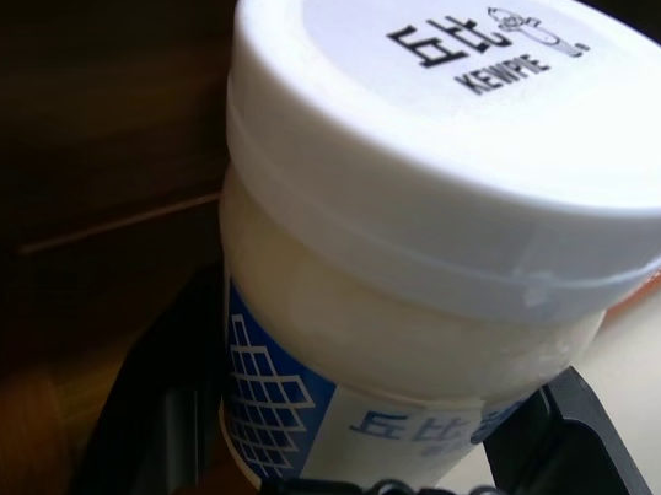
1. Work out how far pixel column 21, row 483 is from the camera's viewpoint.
14.8 centimeters.
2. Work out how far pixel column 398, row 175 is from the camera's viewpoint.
4.7 centimeters.
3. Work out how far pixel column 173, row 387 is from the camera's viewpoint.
6.6 centimeters.
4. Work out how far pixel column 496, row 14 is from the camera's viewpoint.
6.6 centimeters.
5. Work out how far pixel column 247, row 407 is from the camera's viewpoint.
7.5 centimeters.
